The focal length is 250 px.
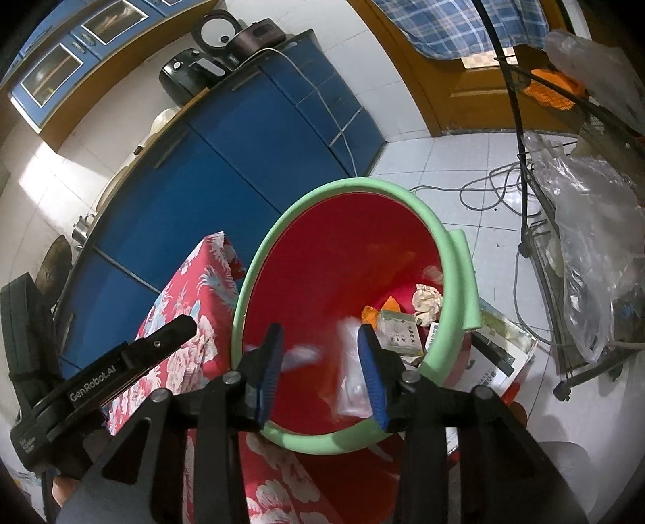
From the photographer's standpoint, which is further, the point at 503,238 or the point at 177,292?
the point at 503,238

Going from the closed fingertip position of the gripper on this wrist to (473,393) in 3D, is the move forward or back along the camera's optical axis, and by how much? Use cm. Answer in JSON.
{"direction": "back", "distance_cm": 6.5}

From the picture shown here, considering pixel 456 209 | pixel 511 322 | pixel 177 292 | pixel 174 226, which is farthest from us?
pixel 456 209

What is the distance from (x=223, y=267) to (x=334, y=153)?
2.780 feet

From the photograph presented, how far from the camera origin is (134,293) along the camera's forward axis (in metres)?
0.582

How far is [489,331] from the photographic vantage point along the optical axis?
0.300 meters

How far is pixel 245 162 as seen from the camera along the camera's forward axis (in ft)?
2.503

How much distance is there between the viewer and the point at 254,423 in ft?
0.207

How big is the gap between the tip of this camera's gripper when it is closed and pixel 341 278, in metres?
0.233

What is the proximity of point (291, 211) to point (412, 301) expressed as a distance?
24.2cm

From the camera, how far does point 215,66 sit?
2.152 feet

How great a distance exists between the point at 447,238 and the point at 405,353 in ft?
0.652

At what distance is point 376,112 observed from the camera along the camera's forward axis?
1102 millimetres

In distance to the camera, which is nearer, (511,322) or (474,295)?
(474,295)

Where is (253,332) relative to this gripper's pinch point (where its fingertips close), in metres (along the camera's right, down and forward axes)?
(-0.082, 0.041, 0.152)

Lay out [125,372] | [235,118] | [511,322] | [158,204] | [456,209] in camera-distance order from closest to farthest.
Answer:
[125,372]
[511,322]
[158,204]
[235,118]
[456,209]

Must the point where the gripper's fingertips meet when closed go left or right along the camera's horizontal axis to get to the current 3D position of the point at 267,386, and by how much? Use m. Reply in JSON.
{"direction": "left", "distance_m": 0.020}

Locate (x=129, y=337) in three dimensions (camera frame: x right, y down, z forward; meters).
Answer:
(-0.595, 0.216, 0.577)

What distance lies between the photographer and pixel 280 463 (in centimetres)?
15.1

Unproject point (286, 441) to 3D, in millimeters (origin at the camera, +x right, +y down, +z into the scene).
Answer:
(-25, 124, 144)

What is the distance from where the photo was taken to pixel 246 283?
0.952ft

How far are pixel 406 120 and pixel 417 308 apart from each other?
112.0 cm

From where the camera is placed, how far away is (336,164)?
3.408 feet

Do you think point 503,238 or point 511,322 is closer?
point 511,322

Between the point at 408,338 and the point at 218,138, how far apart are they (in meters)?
0.779

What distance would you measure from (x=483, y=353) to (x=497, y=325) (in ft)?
0.160

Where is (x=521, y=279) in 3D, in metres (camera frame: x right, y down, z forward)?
(0.556, 0.034, 0.522)
